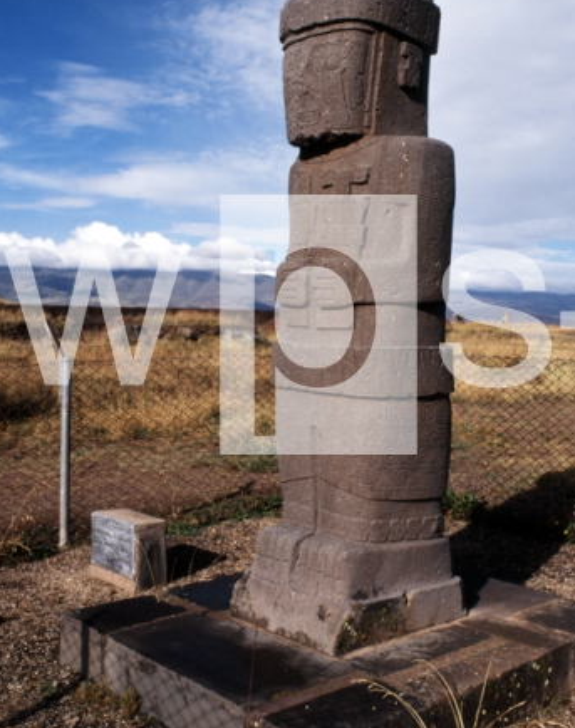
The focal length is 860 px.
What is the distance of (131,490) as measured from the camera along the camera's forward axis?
847 cm

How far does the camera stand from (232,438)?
11.0 meters

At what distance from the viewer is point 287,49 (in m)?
4.30

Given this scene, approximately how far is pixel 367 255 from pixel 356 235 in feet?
0.38

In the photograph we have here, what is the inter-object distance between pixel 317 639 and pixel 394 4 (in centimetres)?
302

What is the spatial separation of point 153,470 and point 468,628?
18.3 feet

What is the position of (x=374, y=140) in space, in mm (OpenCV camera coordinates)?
(420, -1081, 4110)

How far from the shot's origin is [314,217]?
4.30m

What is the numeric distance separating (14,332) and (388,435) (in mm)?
19797

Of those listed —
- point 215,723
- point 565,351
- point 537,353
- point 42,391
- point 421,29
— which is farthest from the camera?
point 565,351

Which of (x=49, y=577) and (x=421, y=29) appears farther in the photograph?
(x=49, y=577)

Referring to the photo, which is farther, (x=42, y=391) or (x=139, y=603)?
(x=42, y=391)

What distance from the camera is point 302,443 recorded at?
4.42 metres

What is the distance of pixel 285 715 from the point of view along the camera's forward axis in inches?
131

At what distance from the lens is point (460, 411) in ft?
45.2

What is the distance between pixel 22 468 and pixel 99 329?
16.4 metres

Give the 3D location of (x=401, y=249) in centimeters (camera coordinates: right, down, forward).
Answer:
(54, -55, 406)

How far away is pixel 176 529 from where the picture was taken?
7240 millimetres

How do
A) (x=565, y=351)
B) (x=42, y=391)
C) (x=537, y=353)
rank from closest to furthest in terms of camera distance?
1. (x=537, y=353)
2. (x=42, y=391)
3. (x=565, y=351)

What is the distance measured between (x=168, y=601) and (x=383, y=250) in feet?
7.48

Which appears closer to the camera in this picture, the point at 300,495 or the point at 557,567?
the point at 300,495

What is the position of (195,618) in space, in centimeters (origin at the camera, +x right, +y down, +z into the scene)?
(-47, 130, 454)

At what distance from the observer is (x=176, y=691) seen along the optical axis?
3.77m
